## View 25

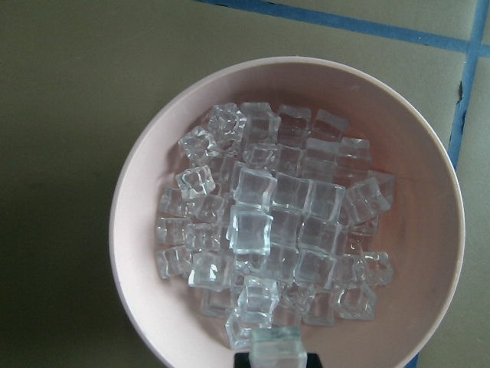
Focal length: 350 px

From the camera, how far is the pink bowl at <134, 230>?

219 millimeters.

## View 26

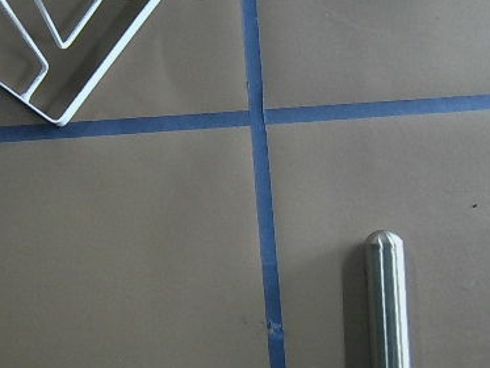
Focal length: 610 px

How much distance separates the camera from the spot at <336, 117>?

394 millimeters.

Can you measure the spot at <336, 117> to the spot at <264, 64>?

57 millimeters.

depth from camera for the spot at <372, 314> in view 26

377 millimeters.

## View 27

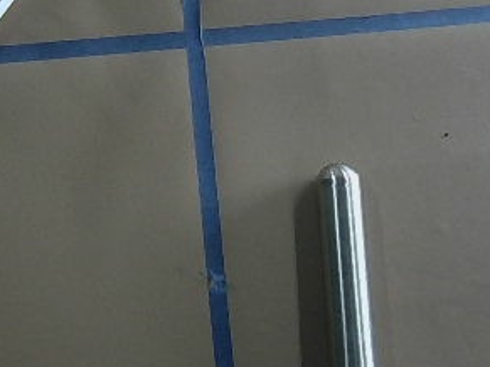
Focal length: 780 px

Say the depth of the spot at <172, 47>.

429 millimeters.

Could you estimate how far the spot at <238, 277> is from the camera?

428 millimeters.

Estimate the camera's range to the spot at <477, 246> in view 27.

439 millimeters.

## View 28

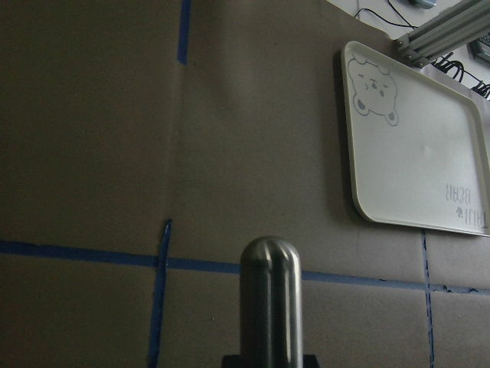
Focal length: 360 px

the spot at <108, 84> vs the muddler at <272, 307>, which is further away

The spot at <108, 84>.

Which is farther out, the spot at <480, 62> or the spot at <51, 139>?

The spot at <480, 62>.

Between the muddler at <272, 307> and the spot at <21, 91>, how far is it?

274 millimeters.

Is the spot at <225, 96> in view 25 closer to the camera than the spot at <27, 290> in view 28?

Yes.

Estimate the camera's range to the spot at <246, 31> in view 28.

423 millimeters.

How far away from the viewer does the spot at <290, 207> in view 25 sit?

239 millimeters.

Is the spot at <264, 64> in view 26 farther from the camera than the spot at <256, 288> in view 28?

Yes.

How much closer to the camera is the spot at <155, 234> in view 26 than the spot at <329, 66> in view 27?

60 millimeters.

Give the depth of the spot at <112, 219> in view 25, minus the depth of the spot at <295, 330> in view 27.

-235 millimeters.

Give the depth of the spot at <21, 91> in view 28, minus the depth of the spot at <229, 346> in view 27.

-145 millimeters.

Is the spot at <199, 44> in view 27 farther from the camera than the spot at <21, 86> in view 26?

Yes.

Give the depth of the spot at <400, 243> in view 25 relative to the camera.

249 millimeters.

